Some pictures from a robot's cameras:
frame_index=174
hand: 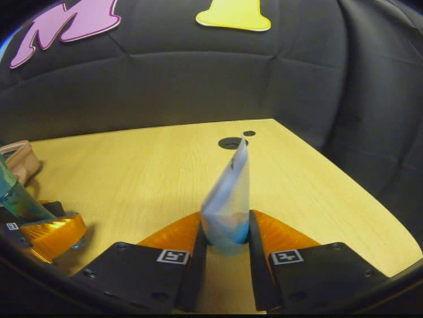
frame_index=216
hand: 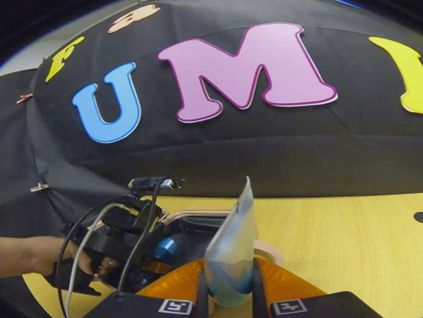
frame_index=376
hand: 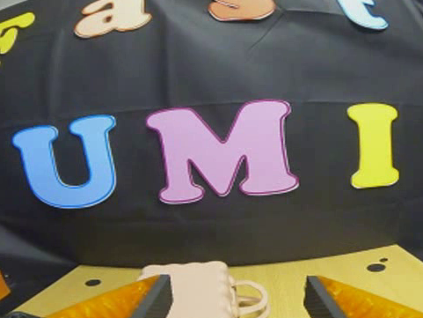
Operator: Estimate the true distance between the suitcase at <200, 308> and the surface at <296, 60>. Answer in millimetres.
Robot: 674 mm
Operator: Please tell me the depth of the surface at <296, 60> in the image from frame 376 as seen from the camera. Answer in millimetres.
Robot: 629 mm
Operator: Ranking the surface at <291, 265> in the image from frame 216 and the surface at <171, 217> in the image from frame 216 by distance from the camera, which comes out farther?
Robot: The surface at <171, 217> in the image from frame 216
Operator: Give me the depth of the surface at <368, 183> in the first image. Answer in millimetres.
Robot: 423 mm
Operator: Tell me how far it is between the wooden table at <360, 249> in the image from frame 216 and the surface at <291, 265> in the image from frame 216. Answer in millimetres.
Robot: 142 mm
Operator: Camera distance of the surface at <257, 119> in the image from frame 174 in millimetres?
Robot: 490 mm
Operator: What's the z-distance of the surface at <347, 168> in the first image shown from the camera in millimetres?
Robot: 506 mm
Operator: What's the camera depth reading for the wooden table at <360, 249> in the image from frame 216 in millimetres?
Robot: 200 mm
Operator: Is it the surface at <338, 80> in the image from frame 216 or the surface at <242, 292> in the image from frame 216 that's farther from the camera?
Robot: The surface at <338, 80> in the image from frame 216
